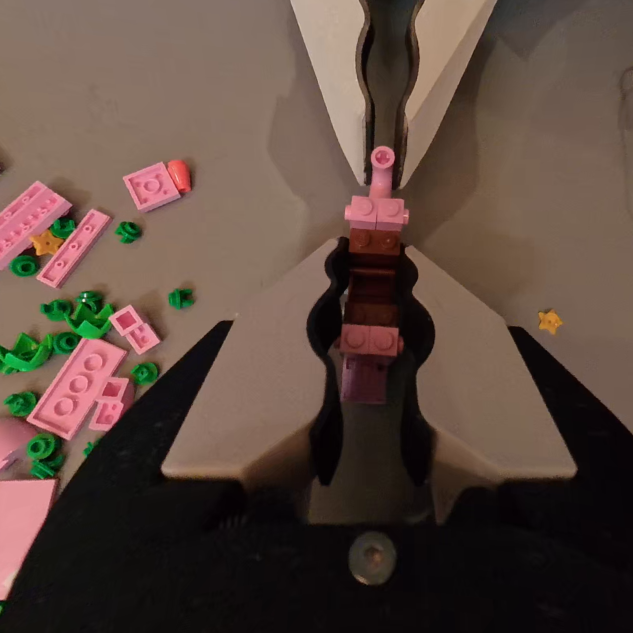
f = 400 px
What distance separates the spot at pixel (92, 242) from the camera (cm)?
I'd estimate 17 cm.
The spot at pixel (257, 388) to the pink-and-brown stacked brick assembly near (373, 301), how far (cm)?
Around 6 cm.
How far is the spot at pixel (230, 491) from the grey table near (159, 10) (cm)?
I get 22 cm.
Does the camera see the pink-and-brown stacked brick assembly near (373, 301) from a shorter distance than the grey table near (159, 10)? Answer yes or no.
yes
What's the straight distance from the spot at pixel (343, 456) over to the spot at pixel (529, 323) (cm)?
Best guess: 9 cm.
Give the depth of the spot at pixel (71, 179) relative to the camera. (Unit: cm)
I'd estimate 17 cm.
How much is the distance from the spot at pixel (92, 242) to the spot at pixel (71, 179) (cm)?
~3 cm
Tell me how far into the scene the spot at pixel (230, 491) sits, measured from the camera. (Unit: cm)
Its depth is about 7 cm.
